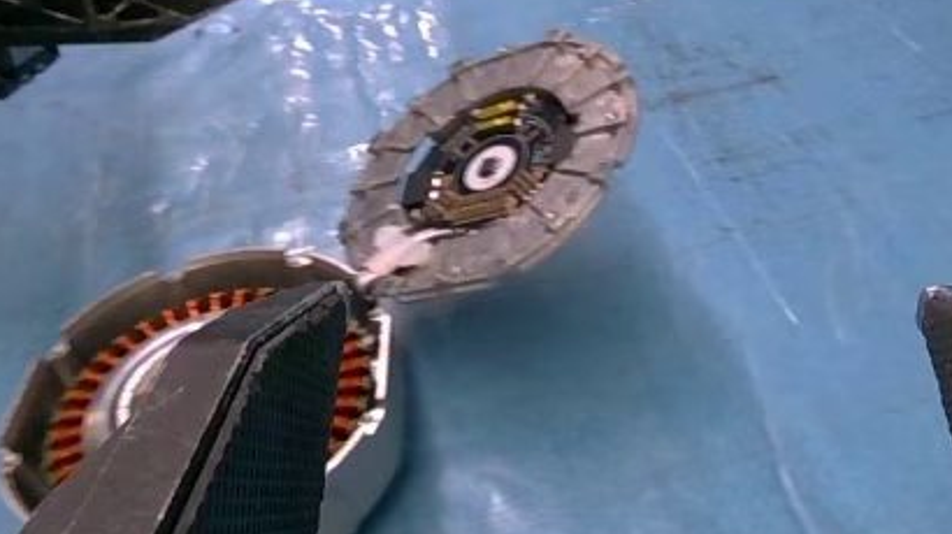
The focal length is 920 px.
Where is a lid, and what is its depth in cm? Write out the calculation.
Position in the image: (505, 156)
Edge pixels: (363, 284), (616, 59)
Apparent size = sqrt((616 - 363)**2 + (284 - 59)**2) = 339 px
Real size ~ 9.0 cm
Depth = focal length * real size / apparent size = 920 * 9.0 / 339 = 24.4 cm
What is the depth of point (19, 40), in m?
0.254
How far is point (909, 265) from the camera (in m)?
0.263
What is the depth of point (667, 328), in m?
0.255
